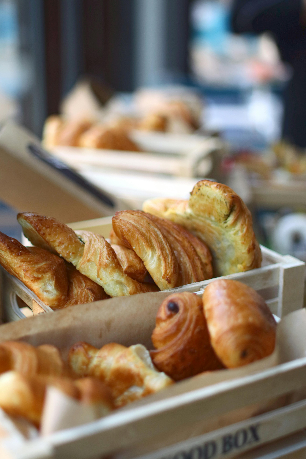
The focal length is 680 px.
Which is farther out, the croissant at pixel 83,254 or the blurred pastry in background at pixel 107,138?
The blurred pastry in background.

